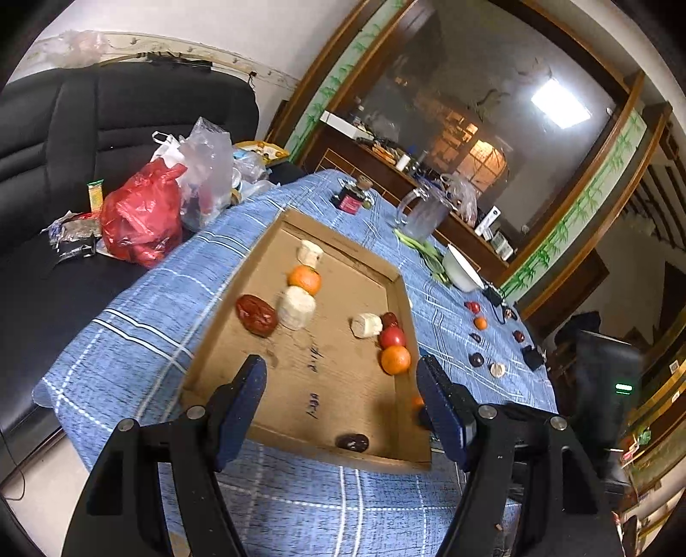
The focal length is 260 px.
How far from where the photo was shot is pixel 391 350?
0.284 metres

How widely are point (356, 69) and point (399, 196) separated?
740 millimetres

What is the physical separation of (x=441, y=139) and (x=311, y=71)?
816 millimetres

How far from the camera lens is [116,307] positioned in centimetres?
15.9

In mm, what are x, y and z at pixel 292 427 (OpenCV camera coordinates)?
(-39, 109, 184)

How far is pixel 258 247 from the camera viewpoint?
270 millimetres

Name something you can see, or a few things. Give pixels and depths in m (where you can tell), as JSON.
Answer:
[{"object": "blue checked tablecloth", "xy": [180, 300], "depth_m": 0.197}, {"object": "dark date", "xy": [353, 441], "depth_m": 0.188}, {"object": "black sofa", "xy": [86, 129]}, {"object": "shallow cardboard tray", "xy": [339, 274], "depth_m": 0.377}, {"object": "tomato", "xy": [392, 337], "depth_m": 0.307}, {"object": "red date", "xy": [256, 315], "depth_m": 0.217}]

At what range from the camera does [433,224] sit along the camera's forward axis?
640mm

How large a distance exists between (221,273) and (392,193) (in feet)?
3.588

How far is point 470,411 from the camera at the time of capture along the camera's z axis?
0.232ft

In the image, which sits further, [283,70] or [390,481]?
[283,70]

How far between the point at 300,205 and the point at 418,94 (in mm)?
1204

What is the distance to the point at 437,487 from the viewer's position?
0.667 feet

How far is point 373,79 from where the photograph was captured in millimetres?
1124

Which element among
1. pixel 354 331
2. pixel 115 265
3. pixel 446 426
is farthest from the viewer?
pixel 115 265

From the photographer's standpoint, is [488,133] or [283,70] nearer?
[488,133]

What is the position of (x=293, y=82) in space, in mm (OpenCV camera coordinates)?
(-323, -1361, 1329)

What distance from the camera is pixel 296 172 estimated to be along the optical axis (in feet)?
4.068
